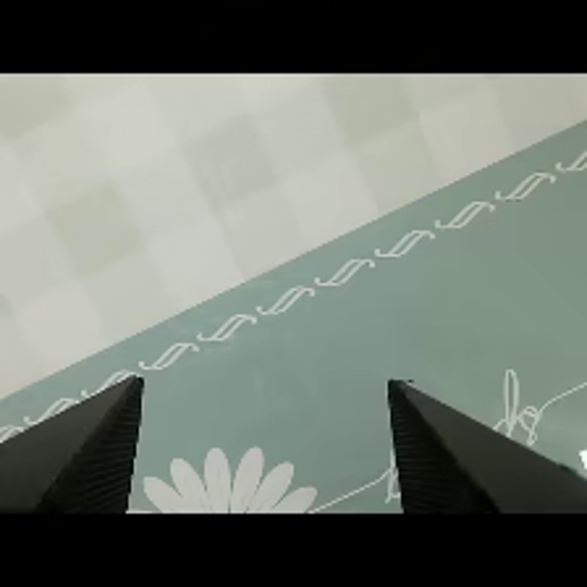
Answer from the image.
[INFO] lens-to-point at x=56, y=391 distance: 34 cm.
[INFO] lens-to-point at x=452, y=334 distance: 35 cm.
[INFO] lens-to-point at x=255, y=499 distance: 35 cm.
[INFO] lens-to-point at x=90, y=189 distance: 33 cm.
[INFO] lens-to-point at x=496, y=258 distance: 34 cm.
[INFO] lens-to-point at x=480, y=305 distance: 34 cm.
